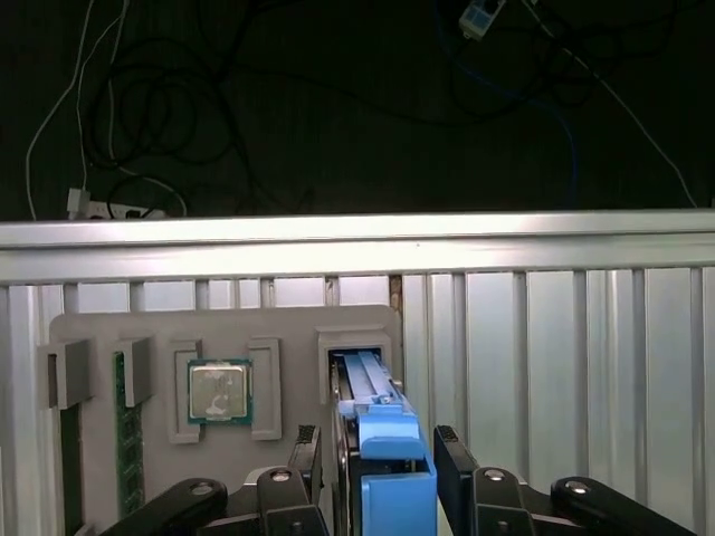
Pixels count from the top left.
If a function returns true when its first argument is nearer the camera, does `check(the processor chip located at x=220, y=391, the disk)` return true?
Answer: No
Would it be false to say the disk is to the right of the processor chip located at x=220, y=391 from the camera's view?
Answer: No
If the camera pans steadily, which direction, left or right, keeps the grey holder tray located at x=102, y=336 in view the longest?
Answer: Left
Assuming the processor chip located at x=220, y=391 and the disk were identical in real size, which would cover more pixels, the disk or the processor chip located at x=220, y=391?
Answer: The disk
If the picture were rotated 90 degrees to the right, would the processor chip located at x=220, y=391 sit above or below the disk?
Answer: Above
